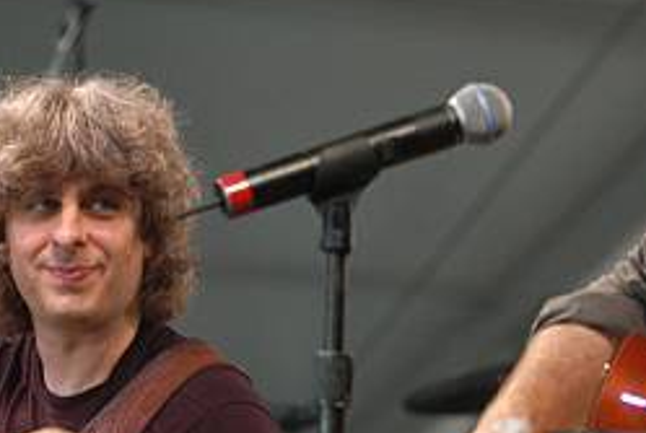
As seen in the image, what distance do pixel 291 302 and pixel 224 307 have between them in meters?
0.25

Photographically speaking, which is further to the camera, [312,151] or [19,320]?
[19,320]

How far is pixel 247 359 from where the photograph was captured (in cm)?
1501

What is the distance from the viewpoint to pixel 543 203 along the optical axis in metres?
14.9

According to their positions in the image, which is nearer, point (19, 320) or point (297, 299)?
point (19, 320)

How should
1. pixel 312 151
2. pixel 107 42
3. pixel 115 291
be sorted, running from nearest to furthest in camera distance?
pixel 312 151
pixel 115 291
pixel 107 42

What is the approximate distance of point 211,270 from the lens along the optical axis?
48.7 feet

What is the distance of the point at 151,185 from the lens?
6.94 meters

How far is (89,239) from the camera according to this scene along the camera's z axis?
268 inches

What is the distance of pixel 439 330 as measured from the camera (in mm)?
15359

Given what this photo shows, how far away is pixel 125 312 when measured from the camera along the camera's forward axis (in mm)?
6903

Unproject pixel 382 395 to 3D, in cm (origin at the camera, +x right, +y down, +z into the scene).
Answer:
(20, 59, 1558)

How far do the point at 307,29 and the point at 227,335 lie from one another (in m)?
1.09

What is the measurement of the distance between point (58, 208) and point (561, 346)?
126cm

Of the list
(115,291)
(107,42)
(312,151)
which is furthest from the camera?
(107,42)

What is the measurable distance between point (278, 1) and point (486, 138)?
30.3ft

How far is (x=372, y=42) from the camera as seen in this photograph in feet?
47.5

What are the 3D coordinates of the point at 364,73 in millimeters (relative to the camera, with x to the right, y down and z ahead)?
(127, -435, 14522)

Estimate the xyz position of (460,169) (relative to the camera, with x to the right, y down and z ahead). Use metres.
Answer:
(0.43, -0.14, 14.71)

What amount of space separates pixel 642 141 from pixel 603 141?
14 centimetres

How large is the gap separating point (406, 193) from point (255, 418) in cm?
821

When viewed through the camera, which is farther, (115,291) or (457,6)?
(457,6)

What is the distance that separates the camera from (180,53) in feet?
46.8
